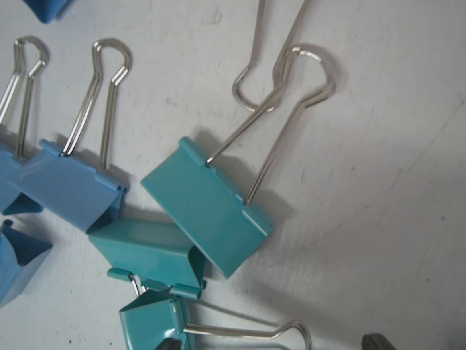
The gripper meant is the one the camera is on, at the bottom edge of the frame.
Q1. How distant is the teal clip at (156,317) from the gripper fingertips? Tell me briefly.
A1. The teal clip at (156,317) is 4.7cm away.

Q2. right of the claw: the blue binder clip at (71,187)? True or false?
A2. False

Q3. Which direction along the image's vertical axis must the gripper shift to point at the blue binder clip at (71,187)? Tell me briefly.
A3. Move the hand up.

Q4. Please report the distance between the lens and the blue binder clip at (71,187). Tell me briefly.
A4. Maybe 12.2cm.

